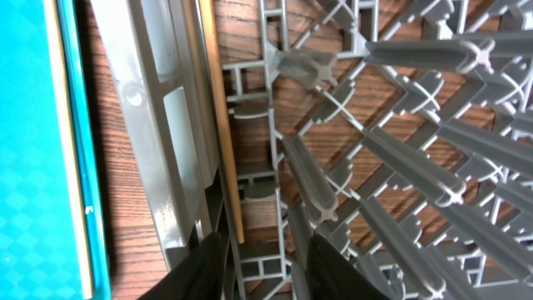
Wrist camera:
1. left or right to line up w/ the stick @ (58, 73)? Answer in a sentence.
Measured against the claw, the stick @ (58, 73) lies left.
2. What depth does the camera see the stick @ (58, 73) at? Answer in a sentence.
Seen from the camera, the stick @ (58, 73) lies at a depth of 15.9 centimetres.
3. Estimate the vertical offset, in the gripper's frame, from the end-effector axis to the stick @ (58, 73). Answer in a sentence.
The gripper's vertical error to the stick @ (58, 73), expressed in its own frame, is 4.6 centimetres up.
